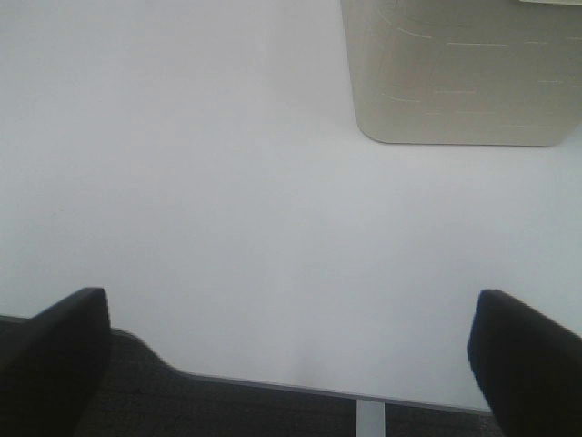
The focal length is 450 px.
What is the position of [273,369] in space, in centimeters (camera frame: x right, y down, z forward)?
(-1.3, 12.2, 33.4)

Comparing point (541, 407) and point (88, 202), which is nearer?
point (541, 407)

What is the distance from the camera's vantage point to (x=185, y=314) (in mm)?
357

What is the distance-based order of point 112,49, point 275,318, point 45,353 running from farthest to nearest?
point 112,49
point 275,318
point 45,353

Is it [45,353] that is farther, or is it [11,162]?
[11,162]

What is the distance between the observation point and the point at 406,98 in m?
0.395

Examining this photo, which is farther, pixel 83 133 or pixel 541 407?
pixel 83 133

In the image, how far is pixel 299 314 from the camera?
359mm

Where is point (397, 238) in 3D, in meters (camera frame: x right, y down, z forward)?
(0.094, 0.032, 0.400)

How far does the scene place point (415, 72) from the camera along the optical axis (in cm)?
36.6

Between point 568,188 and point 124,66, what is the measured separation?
47.7 centimetres

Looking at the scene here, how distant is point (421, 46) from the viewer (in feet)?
1.126

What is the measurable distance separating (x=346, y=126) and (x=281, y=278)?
0.610ft

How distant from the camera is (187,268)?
381mm

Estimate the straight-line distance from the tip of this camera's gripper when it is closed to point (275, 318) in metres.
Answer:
0.244

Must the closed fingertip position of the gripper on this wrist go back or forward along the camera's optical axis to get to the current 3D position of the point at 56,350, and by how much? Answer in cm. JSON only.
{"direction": "back", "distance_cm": 2.6}

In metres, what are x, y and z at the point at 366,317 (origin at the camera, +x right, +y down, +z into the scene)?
(0.059, 0.090, 0.358)

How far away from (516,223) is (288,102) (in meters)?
0.254

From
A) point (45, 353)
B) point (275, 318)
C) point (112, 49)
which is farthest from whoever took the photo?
point (112, 49)

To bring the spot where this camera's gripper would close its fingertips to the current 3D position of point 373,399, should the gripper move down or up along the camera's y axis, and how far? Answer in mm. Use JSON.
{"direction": "down", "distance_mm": 109}

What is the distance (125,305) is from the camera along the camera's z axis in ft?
1.185

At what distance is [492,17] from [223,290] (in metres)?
0.283

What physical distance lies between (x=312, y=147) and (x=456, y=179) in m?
0.142

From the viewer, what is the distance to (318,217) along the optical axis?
0.412 m

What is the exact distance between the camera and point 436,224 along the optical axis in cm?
41.0

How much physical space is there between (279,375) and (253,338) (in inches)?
1.33

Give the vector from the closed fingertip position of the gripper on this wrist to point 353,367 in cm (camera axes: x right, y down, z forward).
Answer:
(4.5, 9.0, 21.6)
